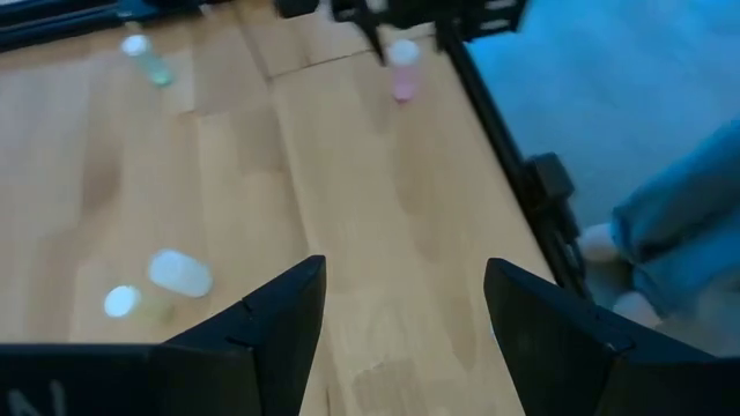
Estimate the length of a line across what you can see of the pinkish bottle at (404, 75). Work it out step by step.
Physical span: about 6.5 cm
Edges: (404, 39), (404, 101)
Apparent span = 101 - 39 = 62 px
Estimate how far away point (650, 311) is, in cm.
103.3
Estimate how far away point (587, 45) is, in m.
1.561
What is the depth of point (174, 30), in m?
0.538
